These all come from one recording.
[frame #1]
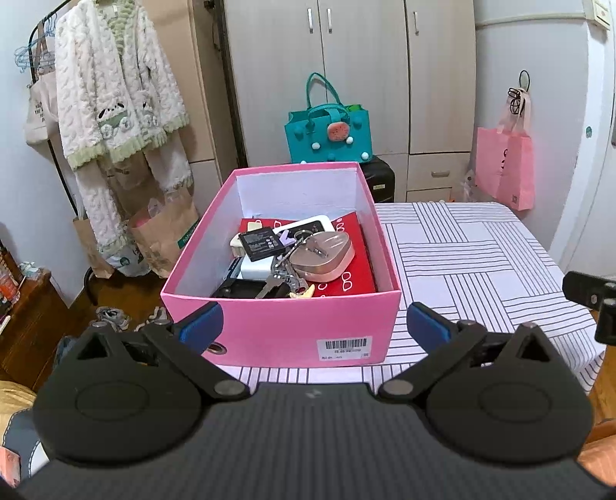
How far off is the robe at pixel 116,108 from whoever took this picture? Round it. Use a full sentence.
The robe at pixel 116,108 is at a depth of 72 centimeters.

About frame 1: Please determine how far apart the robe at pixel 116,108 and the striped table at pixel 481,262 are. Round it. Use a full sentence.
distance from the robe at pixel 116,108 to the striped table at pixel 481,262 is roughly 108 centimeters

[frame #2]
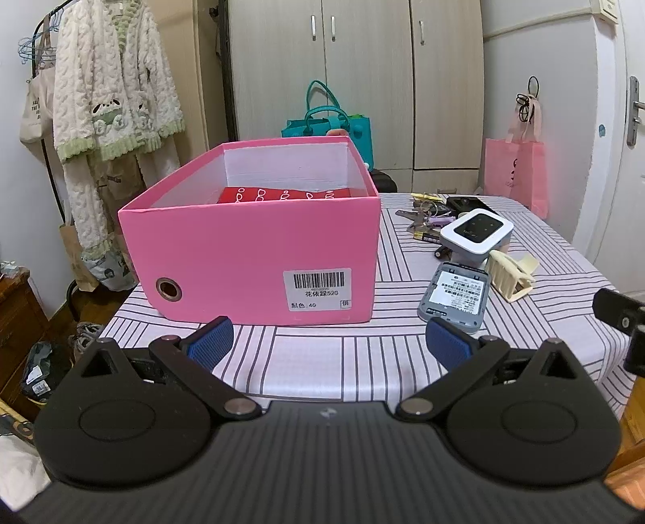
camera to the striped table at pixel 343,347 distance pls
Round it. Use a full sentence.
The distance from the camera to the striped table at pixel 343,347 comes out to 23 centimeters.

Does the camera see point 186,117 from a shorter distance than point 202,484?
no

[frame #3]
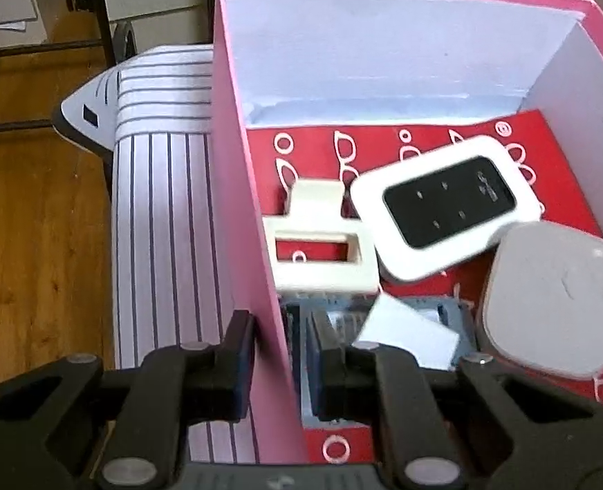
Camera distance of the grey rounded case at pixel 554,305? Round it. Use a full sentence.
Looking through the camera, the grey rounded case at pixel 554,305 is about 22 centimeters away.

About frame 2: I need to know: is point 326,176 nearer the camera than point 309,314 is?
no

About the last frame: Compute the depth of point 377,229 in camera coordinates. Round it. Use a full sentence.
The distance from the camera to point 377,229 is 25 centimeters.

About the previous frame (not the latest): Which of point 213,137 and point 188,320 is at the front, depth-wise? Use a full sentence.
From the camera's viewpoint, the closer of point 213,137 and point 188,320 is point 188,320.

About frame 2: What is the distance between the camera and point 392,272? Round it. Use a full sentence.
Point 392,272 lies at roughly 32 centimeters from the camera.

